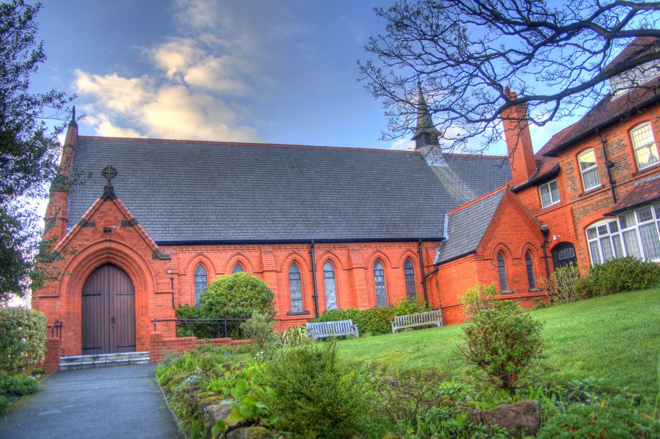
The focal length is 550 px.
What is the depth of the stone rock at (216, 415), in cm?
725.8
